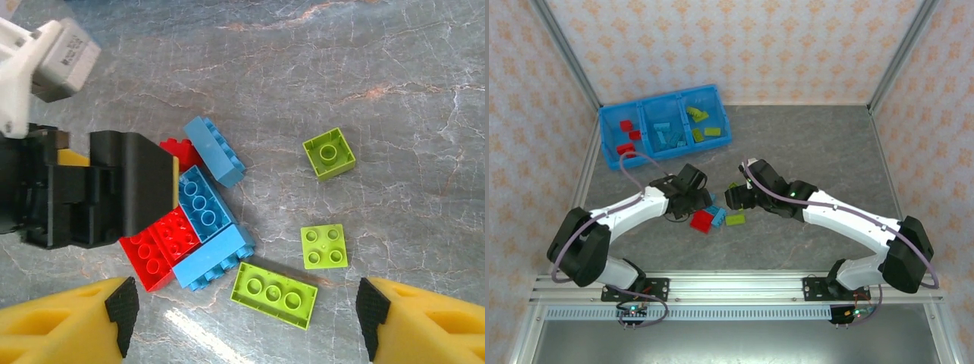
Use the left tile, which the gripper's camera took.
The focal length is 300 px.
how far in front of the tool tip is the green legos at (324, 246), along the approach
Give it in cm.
~10.8 centimetres.
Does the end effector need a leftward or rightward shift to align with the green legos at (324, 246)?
Right.
